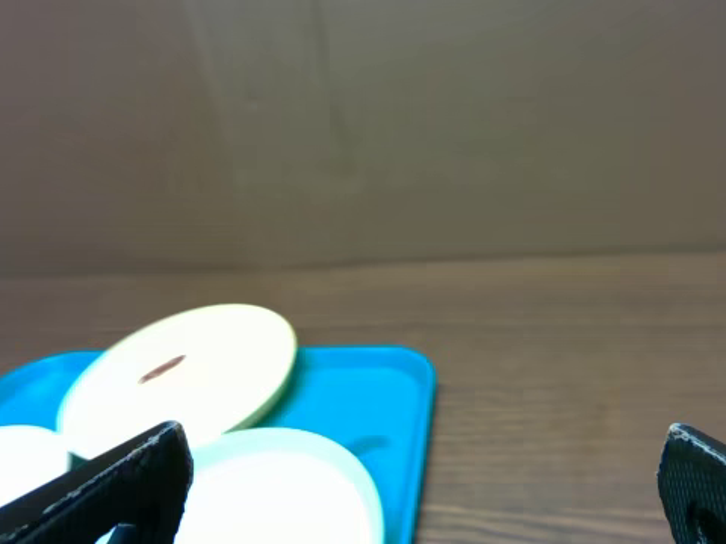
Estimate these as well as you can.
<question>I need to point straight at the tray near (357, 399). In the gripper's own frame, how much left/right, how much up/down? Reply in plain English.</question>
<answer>To line the gripper up with the tray near (357, 399) in its own frame, it should move 5.3 centimetres left and 18.6 centimetres down.</answer>
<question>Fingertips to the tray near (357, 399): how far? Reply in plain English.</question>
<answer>The Euclidean distance from the gripper fingertips to the tray is 30.9 centimetres.</answer>
